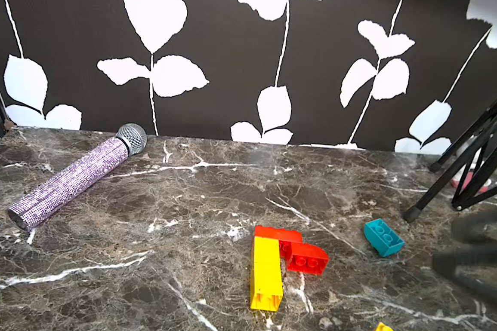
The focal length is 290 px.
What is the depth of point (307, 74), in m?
0.570
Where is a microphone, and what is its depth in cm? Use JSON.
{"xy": [33, 209], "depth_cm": 35.9}
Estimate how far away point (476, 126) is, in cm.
51.5
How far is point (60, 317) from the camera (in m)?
0.298
